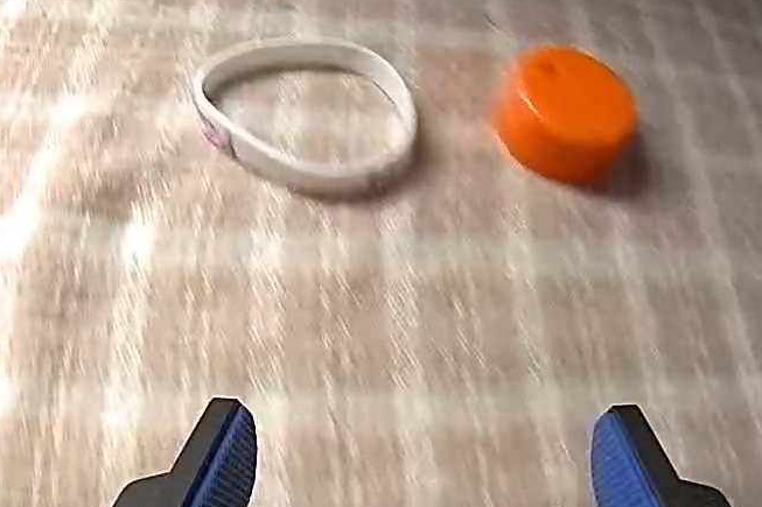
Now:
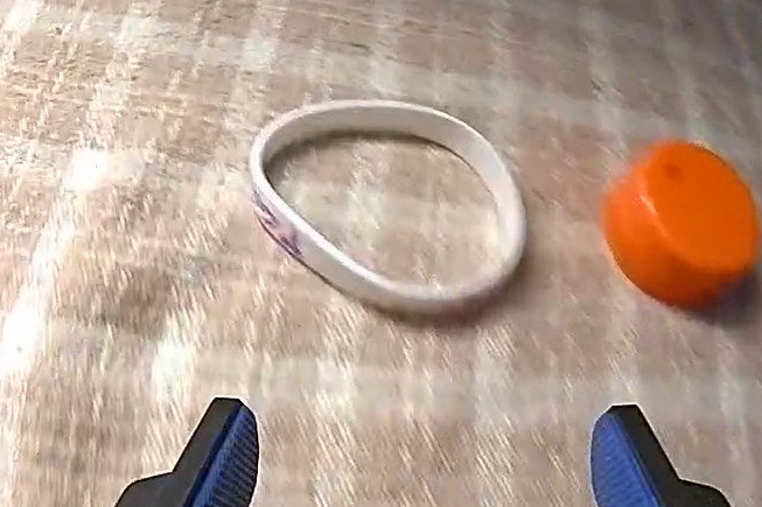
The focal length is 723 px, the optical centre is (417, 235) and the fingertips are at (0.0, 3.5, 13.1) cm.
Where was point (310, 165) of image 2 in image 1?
[243, 92]
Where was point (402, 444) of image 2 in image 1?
[321, 291]
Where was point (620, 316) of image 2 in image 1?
[512, 192]
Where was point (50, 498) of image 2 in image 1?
[39, 343]
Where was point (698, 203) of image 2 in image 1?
[572, 92]
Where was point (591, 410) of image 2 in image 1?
[488, 265]
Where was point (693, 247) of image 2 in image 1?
[567, 126]
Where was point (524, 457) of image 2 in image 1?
[428, 301]
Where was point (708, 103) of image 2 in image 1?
[598, 28]
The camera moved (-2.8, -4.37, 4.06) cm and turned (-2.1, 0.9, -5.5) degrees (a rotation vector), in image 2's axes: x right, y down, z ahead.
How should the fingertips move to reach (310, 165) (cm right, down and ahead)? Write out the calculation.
In image 1: (243, 92)
Lens distortion: small
With the camera's turn undone = (243, 92) rotated by (2.1, -0.9, 5.5) degrees = (245, 47)
Parallax in y = 47 - 165 = -118 px
Pixels from centre = 47 - 235 = -188 px
Depth = (focal length * move down - pixels from centre * move ahead) / parallax = (723 * (-4.37) - (-188) * 4.06) / (-118) = (-3159.51 - (-763.28)) / (-118) = -2396.23 / (-118) = 20.3 cm
Right of the camera = (x - centre x) * depth / focal length = (310 - 417) * 20.3 / 723 = -3.0 cm
Down from the camera = (y - centre y) * depth / focal length = (165 - 235) * 20.3 / 723 = -2.0 cm
From the fingertips = (right, down, depth) - fingertips = (-3.0, -2.0, 20.3) - (0.0, 3.5, 13.1) = (-3.0, -5.5, 7.2) cm
Between the fingers? no
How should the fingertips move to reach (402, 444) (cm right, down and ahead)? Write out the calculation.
In image 1: (321, 291)
Lens distortion: small
With the camera's turn undone = (321, 291) rotated by (2.1, -0.9, 5.5) degrees = (306, 255)
Parallax in y = 255 - 444 = -189 px
Pixels from centre = 255 - 235 = 20 px
Depth = (focal length * move down - pixels from centre * move ahead) / parallax = (723 * (-4.37) - 20 * 4.06) / (-189) = (-3159.51 - 81.2) / (-189) = -3240.71 / (-189) = 17.1 cm
Right of the camera ≈ -0.4 cm
Down from the camera ≈ 5.1 cm
From the fingertips = (right, down, depth) - fingertips = (-0.4, 5.1, 17.1) - (0.0, 3.5, 13.1) = (-0.4, 1.6, 4.0) cm
Between the fingers? no
